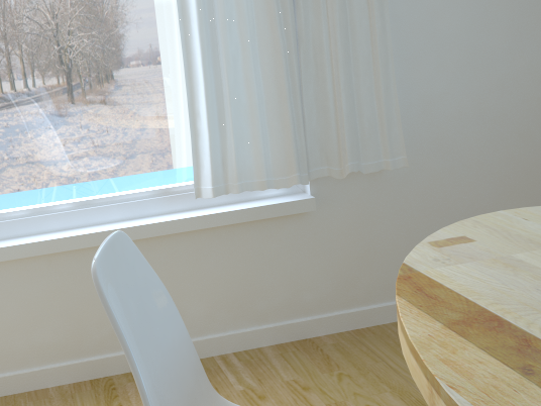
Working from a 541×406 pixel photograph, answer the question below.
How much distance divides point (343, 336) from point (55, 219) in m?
1.16

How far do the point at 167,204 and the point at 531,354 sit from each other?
6.65ft

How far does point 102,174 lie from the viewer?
10.4 ft

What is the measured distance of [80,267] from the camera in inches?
122

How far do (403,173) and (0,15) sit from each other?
5.18ft

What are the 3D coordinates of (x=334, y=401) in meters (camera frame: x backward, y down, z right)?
(-2.89, 0.63, 0.20)

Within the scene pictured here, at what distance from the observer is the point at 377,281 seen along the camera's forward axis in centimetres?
348

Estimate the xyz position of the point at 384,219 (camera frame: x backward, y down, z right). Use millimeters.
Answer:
(-3437, 61, 423)

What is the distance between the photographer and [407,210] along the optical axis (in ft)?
11.4

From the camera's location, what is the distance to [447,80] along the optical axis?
3409 millimetres

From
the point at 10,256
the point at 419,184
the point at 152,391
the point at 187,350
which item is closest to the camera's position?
the point at 152,391

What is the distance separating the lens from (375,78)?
10.6 feet

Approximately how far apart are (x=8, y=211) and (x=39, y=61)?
0.54 m

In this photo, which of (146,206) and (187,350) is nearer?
(187,350)

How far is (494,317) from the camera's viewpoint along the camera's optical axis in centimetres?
151

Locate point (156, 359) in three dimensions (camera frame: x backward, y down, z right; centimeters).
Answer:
(-160, 28, -20)

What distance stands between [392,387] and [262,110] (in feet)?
3.31

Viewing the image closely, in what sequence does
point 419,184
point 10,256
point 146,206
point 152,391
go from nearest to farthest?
point 152,391 < point 10,256 < point 146,206 < point 419,184

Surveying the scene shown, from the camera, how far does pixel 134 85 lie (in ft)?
10.3

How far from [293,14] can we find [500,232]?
1357mm

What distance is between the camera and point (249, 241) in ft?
10.8

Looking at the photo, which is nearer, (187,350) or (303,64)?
(187,350)

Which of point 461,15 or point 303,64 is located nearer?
point 303,64
